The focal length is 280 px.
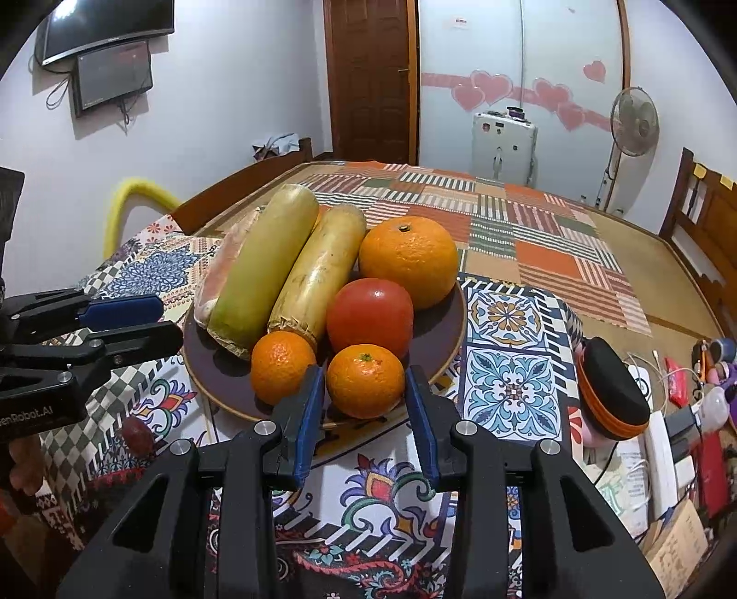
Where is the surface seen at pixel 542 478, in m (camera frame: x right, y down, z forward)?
(0.047, 0.045, 0.052)

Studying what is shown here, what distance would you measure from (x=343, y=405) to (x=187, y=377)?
0.127 m

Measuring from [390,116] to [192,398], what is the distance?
2.696 meters

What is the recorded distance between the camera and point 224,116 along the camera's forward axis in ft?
4.285

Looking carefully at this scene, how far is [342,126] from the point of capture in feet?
7.784

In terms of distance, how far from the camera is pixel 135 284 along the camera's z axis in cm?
26.5

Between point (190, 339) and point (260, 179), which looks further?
point (260, 179)

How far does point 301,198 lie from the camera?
171 mm

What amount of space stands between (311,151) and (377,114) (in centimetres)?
142.0

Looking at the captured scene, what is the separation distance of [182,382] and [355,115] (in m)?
2.792

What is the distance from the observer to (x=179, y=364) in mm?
177

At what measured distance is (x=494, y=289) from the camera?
224 millimetres

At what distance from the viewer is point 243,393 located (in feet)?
0.458

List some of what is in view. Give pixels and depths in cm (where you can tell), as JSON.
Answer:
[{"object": "red tomato", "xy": [371, 316], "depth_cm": 13.4}, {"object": "black-and-orange case", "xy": [608, 392]}, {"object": "dark plate", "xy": [442, 332], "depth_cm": 16.6}]

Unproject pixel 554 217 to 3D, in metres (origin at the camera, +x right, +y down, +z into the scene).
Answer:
(0.668, -0.302, 0.779)

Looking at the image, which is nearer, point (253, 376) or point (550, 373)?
point (253, 376)

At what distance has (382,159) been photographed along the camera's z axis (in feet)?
8.121

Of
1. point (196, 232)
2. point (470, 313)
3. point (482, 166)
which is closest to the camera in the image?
point (470, 313)
